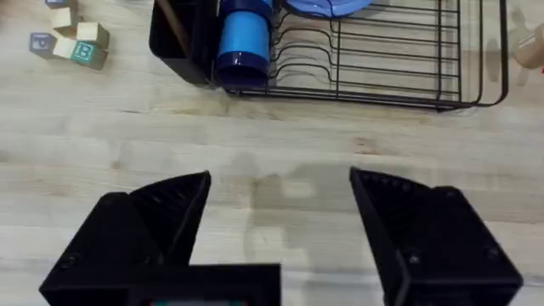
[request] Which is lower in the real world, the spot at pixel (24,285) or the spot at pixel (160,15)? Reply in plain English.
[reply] It's the spot at pixel (24,285).
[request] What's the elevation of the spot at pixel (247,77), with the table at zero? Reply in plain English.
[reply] Its height is 0.046 m.
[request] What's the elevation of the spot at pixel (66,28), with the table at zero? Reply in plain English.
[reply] Its height is 0.026 m.
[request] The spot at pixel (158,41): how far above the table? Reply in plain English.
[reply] Its height is 0.115 m.
